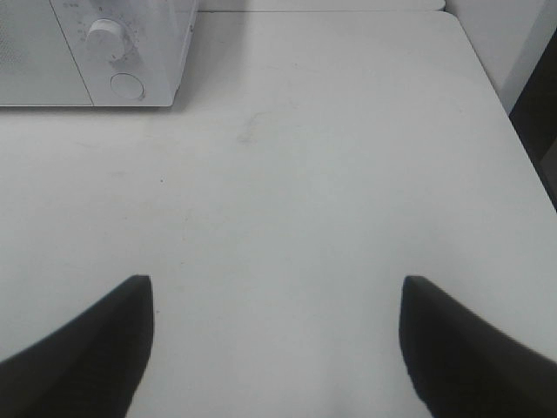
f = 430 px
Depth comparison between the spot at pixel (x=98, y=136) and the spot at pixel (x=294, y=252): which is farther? spot at pixel (x=98, y=136)
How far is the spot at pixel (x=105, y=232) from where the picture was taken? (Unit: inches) 16.4
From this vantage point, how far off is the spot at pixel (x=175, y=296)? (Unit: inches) 14.8
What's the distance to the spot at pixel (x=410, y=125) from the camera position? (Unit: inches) 20.4
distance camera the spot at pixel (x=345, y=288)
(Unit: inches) 14.9
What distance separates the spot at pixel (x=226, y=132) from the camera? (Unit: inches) 20.0
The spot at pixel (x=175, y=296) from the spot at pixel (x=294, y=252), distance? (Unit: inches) 4.4
